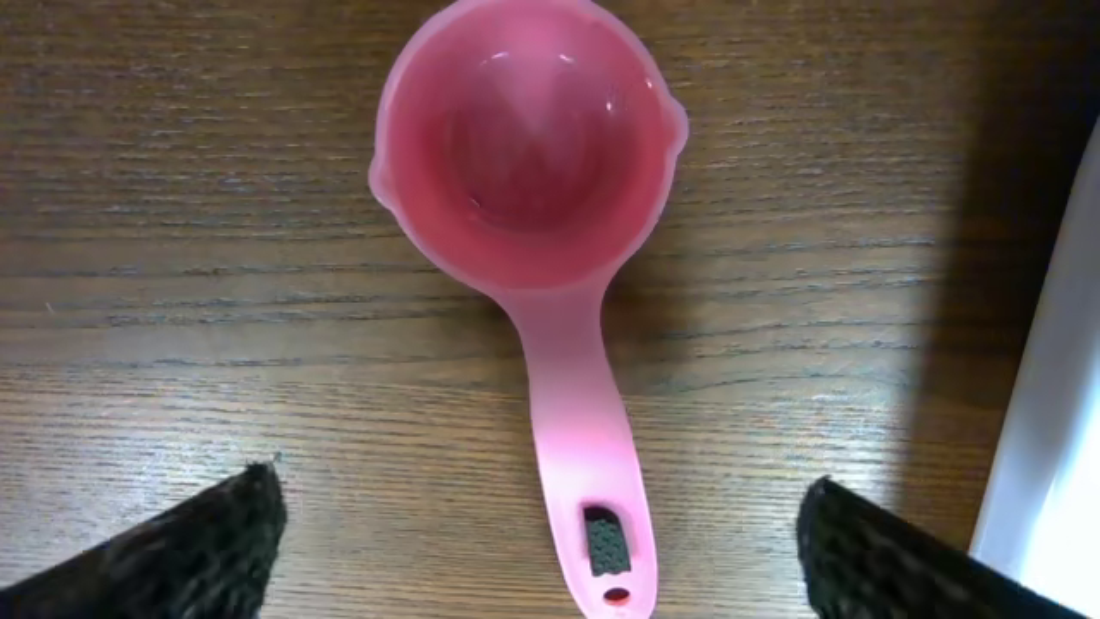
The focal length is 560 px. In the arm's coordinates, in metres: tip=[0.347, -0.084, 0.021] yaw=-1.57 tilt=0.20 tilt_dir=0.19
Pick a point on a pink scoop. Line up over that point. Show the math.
Pink scoop: pixel (533, 121)
Going straight down, the gripper lands at: (551, 432)
Gap right in the image: about -0.004 m
Gap up in the image: about 0.064 m
Image right, in the arm's axes = (cos(yaw), sin(yaw)) = (cos(-1.57), sin(-1.57)) = (0.001, -1.000)
Image up, in the arm's axes = (-sin(yaw), cos(yaw)) = (1.000, 0.001)
Move = gap right * image right + gap up * image up = -0.004 * (0.001, -1.000) + 0.064 * (1.000, 0.001) = (0.064, 0.004) m
Target = tip + move = (0.347, -0.084) + (0.064, 0.004) = (0.411, -0.080) m
Distance to move = sqrt(0.064^2 + 0.004^2) = 0.064 m
Lined up before moving (within 0.02 m)? 0.064 >= 0.02, so no
